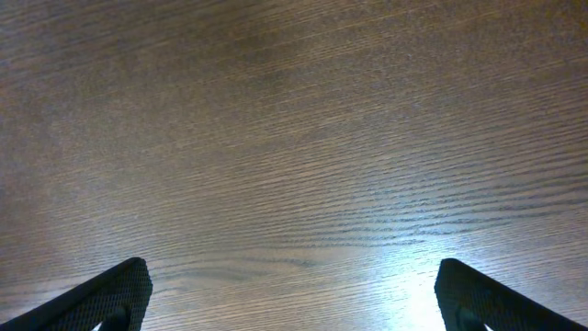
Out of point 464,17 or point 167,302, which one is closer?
point 464,17

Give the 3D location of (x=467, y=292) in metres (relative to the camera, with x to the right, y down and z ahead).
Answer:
(0.047, 0.034, 0.079)

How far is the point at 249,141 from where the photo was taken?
7.86 inches

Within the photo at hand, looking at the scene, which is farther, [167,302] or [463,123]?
[167,302]

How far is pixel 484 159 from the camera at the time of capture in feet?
0.632

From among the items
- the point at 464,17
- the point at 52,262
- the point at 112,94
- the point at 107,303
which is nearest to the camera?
the point at 107,303

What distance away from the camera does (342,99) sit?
0.192 meters

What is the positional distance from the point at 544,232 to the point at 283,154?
0.600 ft

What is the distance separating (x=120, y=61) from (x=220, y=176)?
100mm

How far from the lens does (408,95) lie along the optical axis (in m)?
0.189

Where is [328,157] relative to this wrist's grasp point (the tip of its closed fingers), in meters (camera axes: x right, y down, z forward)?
(0.025, -0.039, 0.104)

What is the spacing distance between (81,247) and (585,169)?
352 mm

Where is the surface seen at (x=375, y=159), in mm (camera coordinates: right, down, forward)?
(55, -3, 197)

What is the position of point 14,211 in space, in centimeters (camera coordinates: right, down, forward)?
(-20.5, 3.5, 21.9)

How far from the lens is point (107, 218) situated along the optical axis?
0.215m

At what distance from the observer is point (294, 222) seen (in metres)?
0.207

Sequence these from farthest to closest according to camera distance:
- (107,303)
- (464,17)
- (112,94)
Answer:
1. (112,94)
2. (464,17)
3. (107,303)

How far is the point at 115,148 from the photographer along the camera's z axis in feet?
0.676

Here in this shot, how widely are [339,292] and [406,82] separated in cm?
15.2

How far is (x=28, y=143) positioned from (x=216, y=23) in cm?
15.9

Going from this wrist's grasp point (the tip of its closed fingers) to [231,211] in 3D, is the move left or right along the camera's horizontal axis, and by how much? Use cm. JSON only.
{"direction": "left", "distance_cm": 4.1}

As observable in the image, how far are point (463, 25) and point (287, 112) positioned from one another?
12.0 centimetres

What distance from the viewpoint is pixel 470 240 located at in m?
0.202

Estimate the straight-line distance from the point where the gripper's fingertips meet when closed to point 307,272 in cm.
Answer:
12.6

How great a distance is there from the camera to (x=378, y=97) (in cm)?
19.0

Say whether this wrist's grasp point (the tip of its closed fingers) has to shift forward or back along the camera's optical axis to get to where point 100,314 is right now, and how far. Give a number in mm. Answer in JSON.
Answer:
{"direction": "back", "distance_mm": 23}

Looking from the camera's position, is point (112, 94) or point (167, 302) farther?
point (167, 302)
